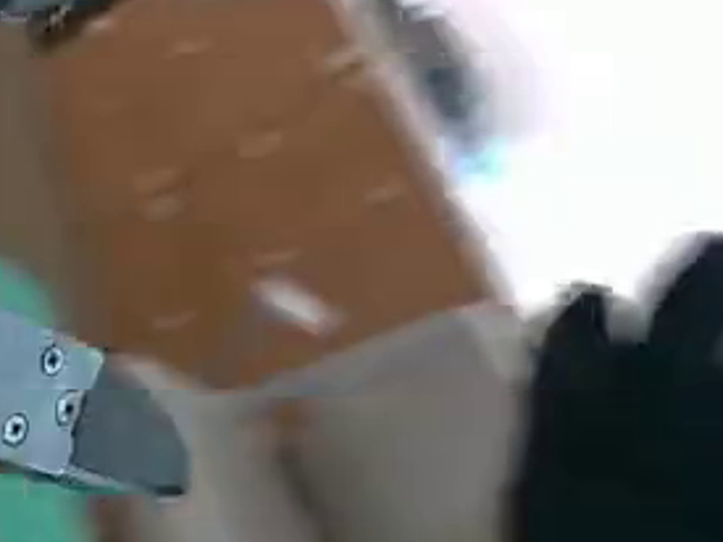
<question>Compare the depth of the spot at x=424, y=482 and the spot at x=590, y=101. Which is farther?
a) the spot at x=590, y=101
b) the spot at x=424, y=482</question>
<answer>a</answer>
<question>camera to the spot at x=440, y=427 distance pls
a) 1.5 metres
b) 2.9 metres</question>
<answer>a</answer>
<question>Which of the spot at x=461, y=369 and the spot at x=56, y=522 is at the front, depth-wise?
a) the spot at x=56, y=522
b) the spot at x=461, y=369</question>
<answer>a</answer>
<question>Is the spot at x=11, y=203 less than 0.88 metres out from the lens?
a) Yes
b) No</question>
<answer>b</answer>
